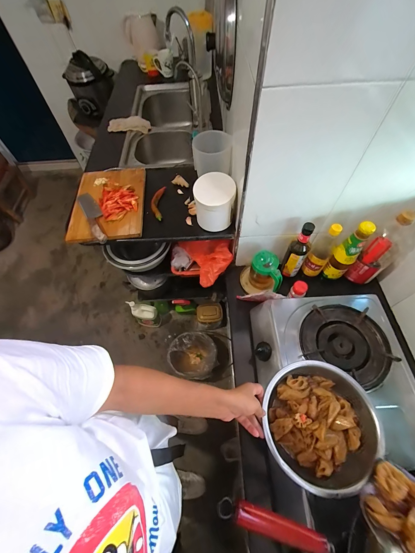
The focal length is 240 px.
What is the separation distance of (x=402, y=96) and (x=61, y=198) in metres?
2.20

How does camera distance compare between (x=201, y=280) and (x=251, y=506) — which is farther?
(x=201, y=280)

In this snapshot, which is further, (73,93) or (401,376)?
(73,93)

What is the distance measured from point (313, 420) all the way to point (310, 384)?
0.262ft

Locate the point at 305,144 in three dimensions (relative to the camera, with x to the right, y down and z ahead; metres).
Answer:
(0.222, -0.299, 0.550)

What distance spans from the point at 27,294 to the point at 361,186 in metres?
1.84

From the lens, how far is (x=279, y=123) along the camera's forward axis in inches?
19.78

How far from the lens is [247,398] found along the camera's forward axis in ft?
1.45

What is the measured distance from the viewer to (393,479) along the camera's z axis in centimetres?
34.6

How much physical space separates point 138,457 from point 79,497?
0.17 m

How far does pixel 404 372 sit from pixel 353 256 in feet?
1.07

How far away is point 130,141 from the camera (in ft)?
3.41

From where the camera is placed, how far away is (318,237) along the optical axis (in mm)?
767

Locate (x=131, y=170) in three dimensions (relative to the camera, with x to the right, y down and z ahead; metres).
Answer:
(-0.292, -0.405, 0.920)

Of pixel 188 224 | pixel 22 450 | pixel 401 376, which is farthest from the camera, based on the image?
pixel 188 224

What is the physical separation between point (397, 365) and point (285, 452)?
0.36m

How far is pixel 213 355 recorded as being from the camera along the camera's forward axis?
119.0 centimetres

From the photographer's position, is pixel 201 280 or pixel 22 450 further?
pixel 201 280

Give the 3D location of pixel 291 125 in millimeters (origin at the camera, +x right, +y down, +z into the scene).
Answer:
(177, -318, 510)

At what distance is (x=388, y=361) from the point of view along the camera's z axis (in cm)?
60.3

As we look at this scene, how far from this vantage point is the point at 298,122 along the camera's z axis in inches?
19.95

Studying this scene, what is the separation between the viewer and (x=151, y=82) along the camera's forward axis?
1.22 m

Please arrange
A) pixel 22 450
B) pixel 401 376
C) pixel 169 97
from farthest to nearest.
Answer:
1. pixel 169 97
2. pixel 401 376
3. pixel 22 450
